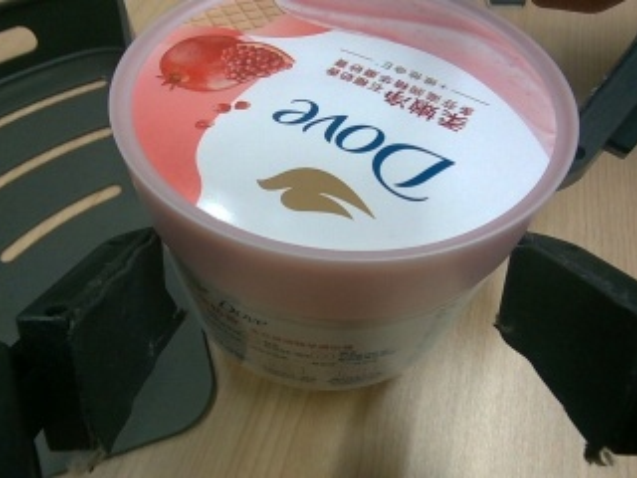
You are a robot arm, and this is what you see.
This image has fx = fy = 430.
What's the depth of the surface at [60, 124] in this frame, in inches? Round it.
8 in
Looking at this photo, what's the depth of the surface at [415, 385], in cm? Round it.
15 cm
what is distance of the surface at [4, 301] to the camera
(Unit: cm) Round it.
16 cm
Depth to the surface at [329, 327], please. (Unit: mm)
74 mm
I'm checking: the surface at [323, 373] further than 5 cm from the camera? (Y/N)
Y
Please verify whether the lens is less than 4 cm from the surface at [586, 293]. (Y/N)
N
